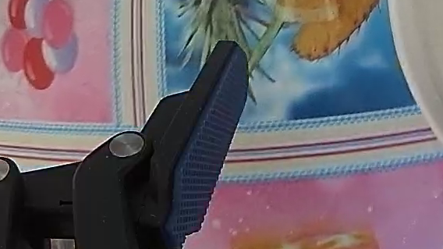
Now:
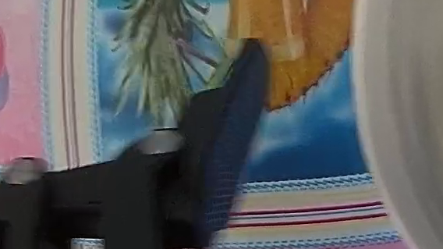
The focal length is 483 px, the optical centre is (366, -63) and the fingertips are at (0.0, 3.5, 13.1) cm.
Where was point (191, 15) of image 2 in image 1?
out of view
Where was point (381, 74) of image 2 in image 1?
[405, 33]
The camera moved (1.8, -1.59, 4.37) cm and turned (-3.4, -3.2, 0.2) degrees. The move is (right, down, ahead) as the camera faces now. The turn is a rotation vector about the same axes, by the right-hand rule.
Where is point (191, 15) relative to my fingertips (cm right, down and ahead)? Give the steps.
In image 1: out of view, so can't triangulate
Depth by eye ≈ 13.9 cm
Right of the camera ≈ -5.3 cm
Down from the camera ≈ 2.4 cm
Offset = (right, down, depth) - fingertips = (-5.3, 2.4, 13.9) - (0.0, 3.5, 13.1) = (-5.3, -1.1, 0.8) cm
Would the fingertips close on that exact spot? no
